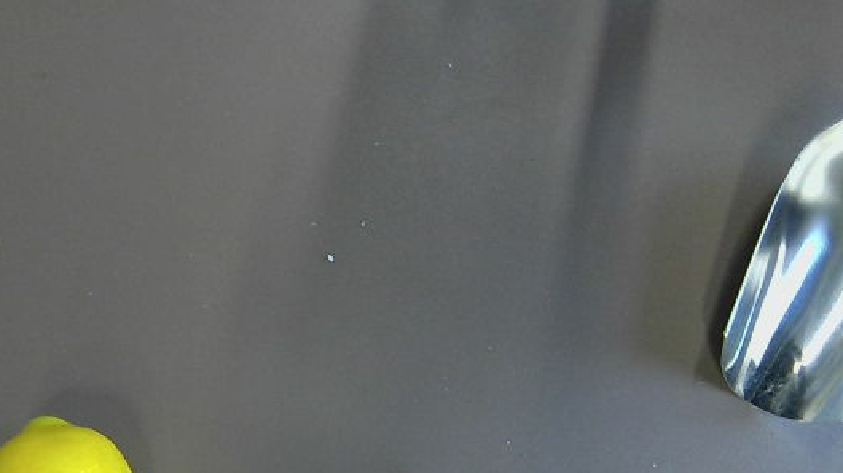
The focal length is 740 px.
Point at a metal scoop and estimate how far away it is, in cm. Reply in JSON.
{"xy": [807, 279], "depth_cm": 33.1}
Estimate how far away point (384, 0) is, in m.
0.390
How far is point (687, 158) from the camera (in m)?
0.370
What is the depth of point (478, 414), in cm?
34.3
